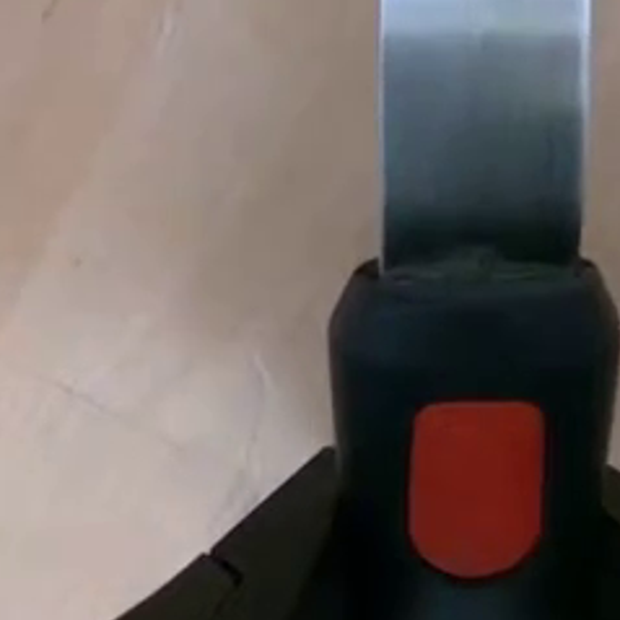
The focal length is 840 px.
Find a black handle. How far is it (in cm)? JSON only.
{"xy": [473, 343], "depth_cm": 7.0}
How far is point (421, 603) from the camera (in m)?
0.080
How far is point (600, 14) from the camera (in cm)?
9.5
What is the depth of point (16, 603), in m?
0.124
